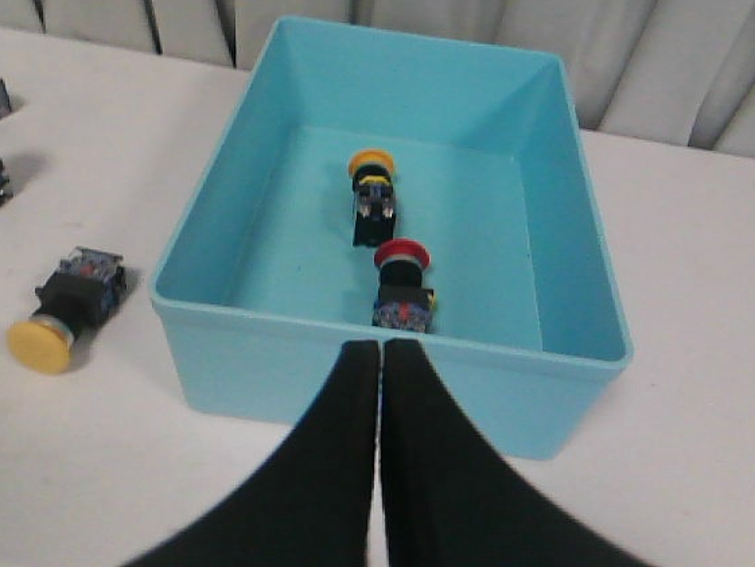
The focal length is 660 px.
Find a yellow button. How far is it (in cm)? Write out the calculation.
Location: (37, 344)
Endpoints: (7, 330), (68, 361)
Span in the image = sqrt((68 - 7)^2 + (361 - 330)^2) = 68 px
Real span ≈ 3.7 cm
Distance = focal length * real span / span in the image = 660 * 3.7 / 68 = 35.9 cm
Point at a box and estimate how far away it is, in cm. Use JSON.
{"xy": [264, 284], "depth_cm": 46.6}
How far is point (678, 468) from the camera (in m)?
0.400
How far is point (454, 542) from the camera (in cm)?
5.9
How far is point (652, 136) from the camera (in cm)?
65.6
